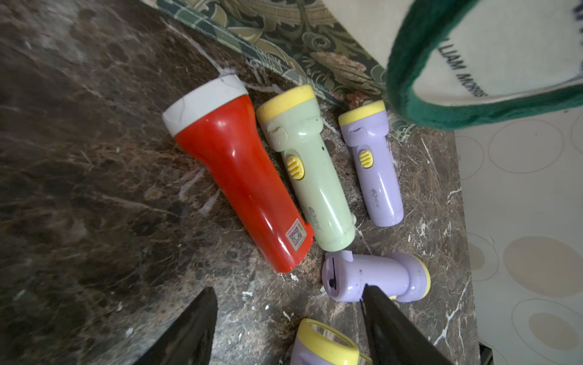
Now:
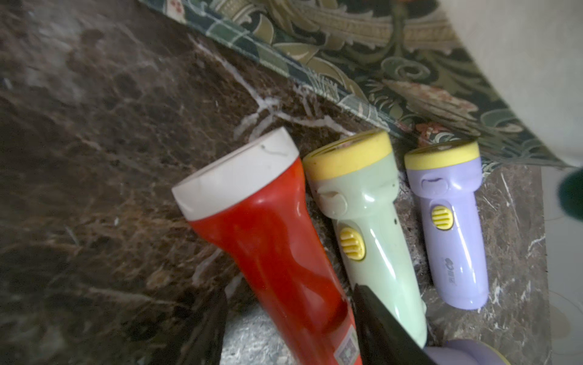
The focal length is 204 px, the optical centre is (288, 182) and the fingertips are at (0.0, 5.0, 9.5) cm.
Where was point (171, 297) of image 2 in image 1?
[163, 207]
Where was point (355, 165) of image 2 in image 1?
[289, 105]
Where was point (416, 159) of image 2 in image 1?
[344, 116]
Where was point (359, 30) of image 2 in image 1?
[282, 14]
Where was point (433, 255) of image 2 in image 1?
[364, 190]
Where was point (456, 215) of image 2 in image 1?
[374, 155]
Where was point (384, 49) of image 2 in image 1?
[300, 26]
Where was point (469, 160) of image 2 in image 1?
[377, 112]
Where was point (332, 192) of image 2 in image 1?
[276, 127]
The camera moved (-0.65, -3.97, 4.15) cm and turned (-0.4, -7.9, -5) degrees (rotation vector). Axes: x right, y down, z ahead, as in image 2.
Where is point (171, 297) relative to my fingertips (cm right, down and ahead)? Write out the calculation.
In image 1: (163, 207)
Lens distortion: small
Corrected for the turn = (163, 207) rotated by (0.4, 7.9, 5) degrees = (197, 195)
Shift in y = 195 - 297 = -102 px
Pixels from centre = 195 - 182 = 13 px
Depth = (focal length · move down - pixels from centre · move ahead) / shift = (204 · (-3.97) - 13 · 4.15) / (-102) = (-809.88 - 53.95) / (-102) = -863.83 / (-102) = 8.5 cm
Right of the camera ≈ -4.9 cm
Down from the camera ≈ 4.5 cm
From the fingertips = (right, down, depth) - fingertips = (-4.9, 4.5, 8.5) - (0.0, 5.0, 9.5) = (-4.9, -0.5, -1.0) cm
Would closing now pinch that exact spot? maybe
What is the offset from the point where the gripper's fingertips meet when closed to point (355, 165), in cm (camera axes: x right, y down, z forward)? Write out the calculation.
In image 1: (289, 105)
Lens distortion: small, but non-square pixels can throw off triangulation
Depth by eye ≈ 8.8 cm
Right of the camera = (x - centre x) · depth / focal length = (355 - 288) · 8.8 / 204 = 2.9 cm
Down from the camera = (y - centre y) · depth / focal length = (165 - 182) · 8.8 / 204 = -0.7 cm
From the fingertips = (right, down, depth) - fingertips = (2.9, -0.7, 8.8) - (0.0, 5.0, 9.5) = (2.9, -5.7, -0.7) cm
Would closing now pinch that exact spot? no
